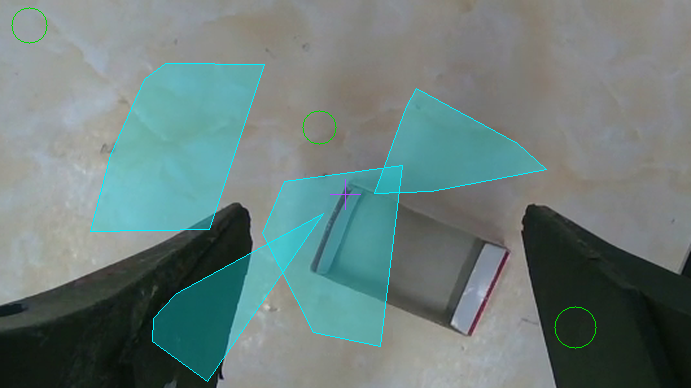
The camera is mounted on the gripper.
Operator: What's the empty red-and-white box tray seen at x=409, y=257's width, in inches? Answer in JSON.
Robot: {"result_in": 1.5}
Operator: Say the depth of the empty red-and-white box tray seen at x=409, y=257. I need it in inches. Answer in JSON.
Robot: {"result_in": 8.0}
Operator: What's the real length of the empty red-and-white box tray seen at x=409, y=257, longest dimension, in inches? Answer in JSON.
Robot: {"result_in": 2.7}
